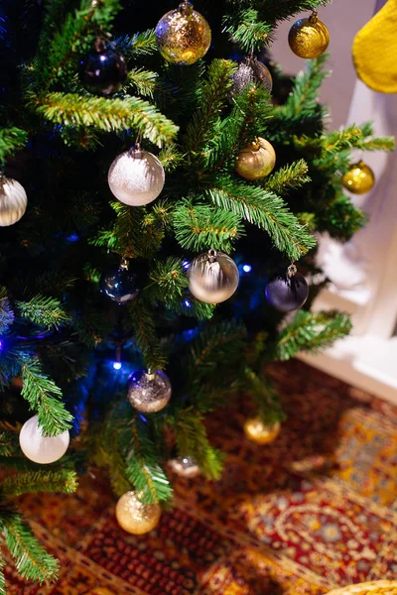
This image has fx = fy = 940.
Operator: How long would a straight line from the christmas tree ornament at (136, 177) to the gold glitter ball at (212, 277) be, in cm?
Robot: About 15.9cm
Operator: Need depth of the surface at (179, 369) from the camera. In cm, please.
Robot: About 149.8cm
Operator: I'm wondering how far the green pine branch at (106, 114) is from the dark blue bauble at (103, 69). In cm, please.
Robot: About 5.0cm
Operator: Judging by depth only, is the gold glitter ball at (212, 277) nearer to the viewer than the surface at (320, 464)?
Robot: Yes
